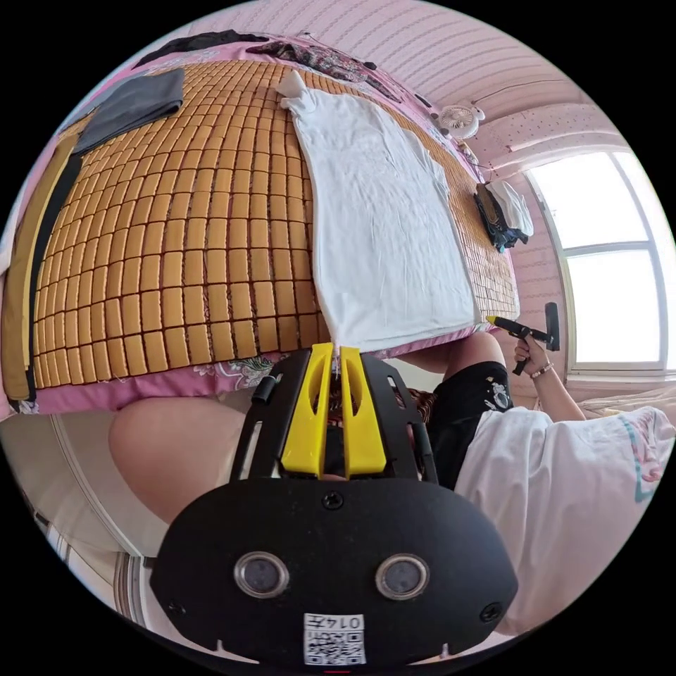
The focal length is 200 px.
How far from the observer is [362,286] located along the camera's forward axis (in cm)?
25.4

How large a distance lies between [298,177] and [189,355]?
0.829 ft

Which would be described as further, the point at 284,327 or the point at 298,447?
the point at 284,327

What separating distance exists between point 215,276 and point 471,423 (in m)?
0.418

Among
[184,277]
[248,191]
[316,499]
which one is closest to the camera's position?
[316,499]

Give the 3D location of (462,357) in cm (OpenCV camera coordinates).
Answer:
(31.6, 3.6, 46.8)

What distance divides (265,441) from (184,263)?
18.6cm

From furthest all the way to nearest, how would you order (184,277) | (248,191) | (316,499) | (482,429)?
(482,429) > (248,191) > (184,277) > (316,499)

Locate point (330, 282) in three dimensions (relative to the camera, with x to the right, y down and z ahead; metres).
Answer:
(-0.014, -0.072, 0.227)

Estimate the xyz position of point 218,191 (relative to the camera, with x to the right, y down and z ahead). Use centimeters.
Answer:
(-13.8, -16.9, 15.6)

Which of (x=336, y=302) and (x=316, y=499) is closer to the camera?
(x=316, y=499)

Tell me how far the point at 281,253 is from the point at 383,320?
0.523ft

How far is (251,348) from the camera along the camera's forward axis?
0.595 feet

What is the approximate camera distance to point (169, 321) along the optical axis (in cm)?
13.9

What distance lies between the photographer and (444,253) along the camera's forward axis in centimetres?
38.5

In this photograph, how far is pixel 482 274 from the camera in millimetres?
517

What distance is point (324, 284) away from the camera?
0.726 ft

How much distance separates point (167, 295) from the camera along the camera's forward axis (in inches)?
5.41

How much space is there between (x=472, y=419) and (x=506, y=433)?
75 millimetres

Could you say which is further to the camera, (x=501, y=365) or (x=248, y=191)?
(x=501, y=365)

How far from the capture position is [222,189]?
158 mm

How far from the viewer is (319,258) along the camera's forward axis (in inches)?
8.49

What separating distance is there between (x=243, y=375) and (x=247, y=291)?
84 mm
